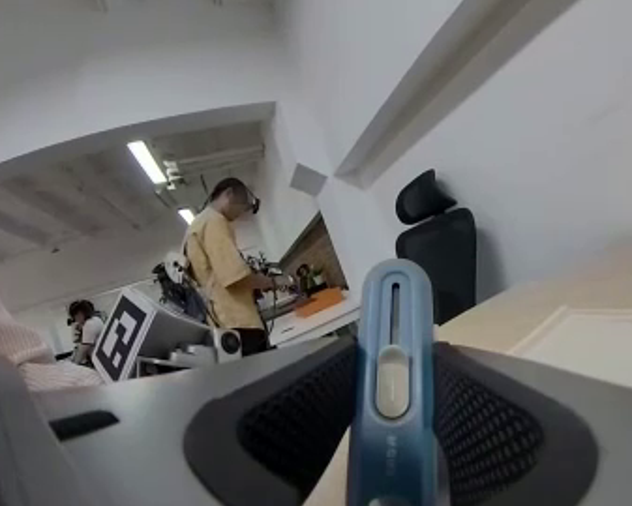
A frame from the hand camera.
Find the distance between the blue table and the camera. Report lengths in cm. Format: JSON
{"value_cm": null}
